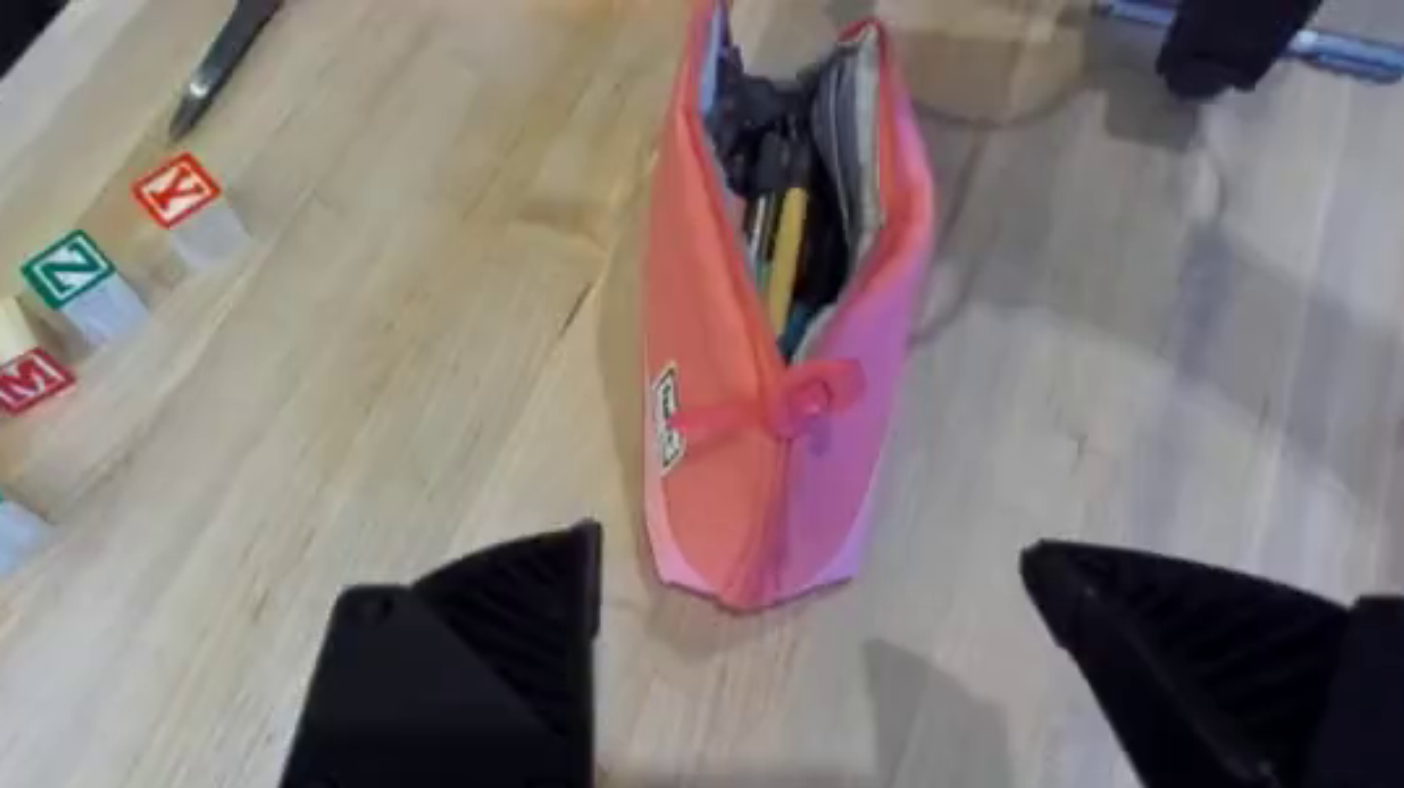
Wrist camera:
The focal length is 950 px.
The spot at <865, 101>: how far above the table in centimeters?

6.8

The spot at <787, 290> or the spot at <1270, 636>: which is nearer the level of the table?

spot at <787, 290>

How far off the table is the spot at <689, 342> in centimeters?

7.3

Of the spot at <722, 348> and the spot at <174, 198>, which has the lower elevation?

spot at <174, 198>

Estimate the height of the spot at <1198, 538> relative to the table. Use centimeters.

0.0

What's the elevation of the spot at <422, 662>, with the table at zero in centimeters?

24.9

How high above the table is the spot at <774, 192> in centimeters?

3.8

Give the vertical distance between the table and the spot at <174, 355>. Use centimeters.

0.0

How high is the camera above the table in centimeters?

34.9

